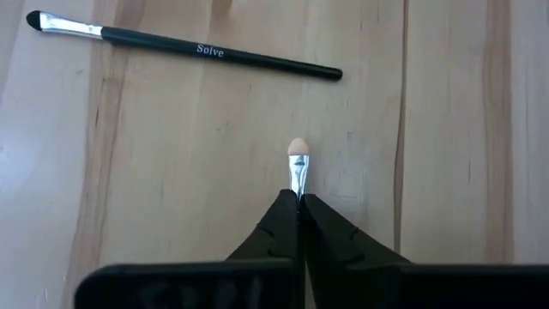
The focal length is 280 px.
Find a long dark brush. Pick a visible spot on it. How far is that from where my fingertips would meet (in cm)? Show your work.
Where the fingertips would meet: at (302, 205), depth ≈ 11.0 cm
Long dark brush: at (184, 46), depth ≈ 11.6 cm
Ahead = object depth − fingertip depth = 11.6 − 11.0 = 0.6 cm
Right of the fingertips ≈ -4.9 cm
Down from the fingertips ≈ -6.5 cm
Distance = √(ahead² + right² + down²) = √(0.6² + (-4.9)² + (-6.5)²) = 8.2 cm
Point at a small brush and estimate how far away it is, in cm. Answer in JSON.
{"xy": [298, 167], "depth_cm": 11.0}
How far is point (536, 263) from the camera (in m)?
0.105
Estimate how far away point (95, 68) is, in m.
0.119
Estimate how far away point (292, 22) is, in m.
0.118
